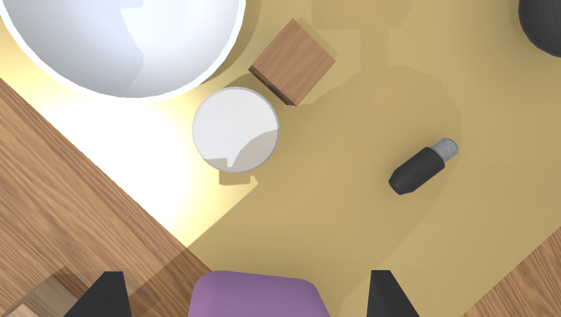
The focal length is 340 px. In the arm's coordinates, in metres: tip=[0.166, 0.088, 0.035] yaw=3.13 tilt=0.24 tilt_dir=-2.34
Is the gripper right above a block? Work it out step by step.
Block: pixel (292, 64)
Going straight down, the gripper lands at: (235, 198)
Error right in the image ≈ 0.028 m
Error up in the image ≈ 0.073 m
Image right, in the arm's axes = (cos(yaw), sin(yaw)) = (cos(3.13), sin(3.13)) = (-1.000, 0.012)
Image up, in the arm's axes = (-sin(yaw), cos(yaw)) = (-0.012, -1.000)
Move = error right × image right + error up × image up = 0.028 × (-1.000, 0.012) + 0.073 × (-0.012, -1.000) = (-0.029, -0.073) m
New position = tip + move = (0.166, 0.088) + (-0.029, -0.073) = (0.137, 0.015) m
Length of the move = √((-0.029)² + (-0.073)²) = 0.079 m
Lined up (within 0.02 m)? 0.079 ≥ 0.02, so no
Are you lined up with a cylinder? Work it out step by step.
Cylinder: pixel (235, 130)
Going straight down, the gripper lands at: (235, 198)
Error right in the image ≈ 0.000 m
Error up in the image ≈ 0.043 m
Image right, in the arm's axes = (cos(yaw), sin(yaw)) = (cos(3.13), sin(3.13)) = (-1.000, 0.012)
Image up, in the arm's axes = (-sin(yaw), cos(yaw)) = (-0.012, -1.000)
Move = error right × image right + error up × image up = 0.000 × (-1.000, 0.012) + 0.043 × (-0.012, -1.000) = (-0.001, -0.043) m
New position = tip + move = (0.166, 0.088) + (-0.001, -0.043) = (0.165, 0.045) m
Length of the move = √((-0.001)² + (-0.043)²) = 0.043 m
Lined up (within 0.02 m)? 0.043 ≥ 0.02, so no
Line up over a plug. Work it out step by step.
Plug: pixel (423, 166)
Going straight down, the gripper lands at: (235, 198)
Error right in the image ≈ 0.109 m
Error up in the image ≈ 0.017 m
Image right, in the arm's axes = (cos(yaw), sin(yaw)) = (cos(3.13), sin(3.13)) = (-1.000, 0.012)
Image up, in the arm's axes = (-sin(yaw), cos(yaw)) = (-0.012, -1.000)
Move = error right × image right + error up × image up = 0.109 × (-1.000, 0.012) + 0.017 × (-0.012, -1.000) = (-0.109, -0.016) m
New position = tip + move = (0.166, 0.088) + (-0.109, -0.016) = (0.057, 0.072) m
Length of the move = √((-0.109)² + (-0.016)²) = 0.110 m
Already lined up (within 0.02 m)? 0.110 ≥ 0.02, so no
